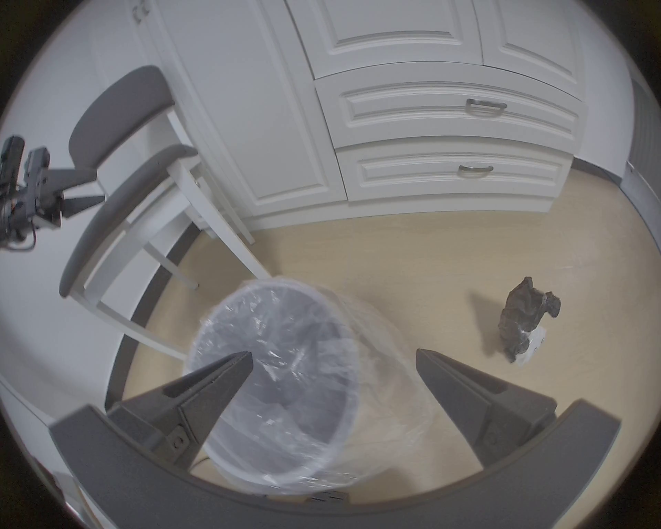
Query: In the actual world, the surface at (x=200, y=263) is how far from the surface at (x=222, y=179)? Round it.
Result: 45 centimetres
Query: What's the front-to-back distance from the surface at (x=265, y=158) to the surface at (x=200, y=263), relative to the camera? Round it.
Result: 29 centimetres
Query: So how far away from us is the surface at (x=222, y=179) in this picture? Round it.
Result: 56 centimetres
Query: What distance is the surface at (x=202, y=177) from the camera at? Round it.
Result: 47 centimetres
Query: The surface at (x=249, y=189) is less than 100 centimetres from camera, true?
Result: yes
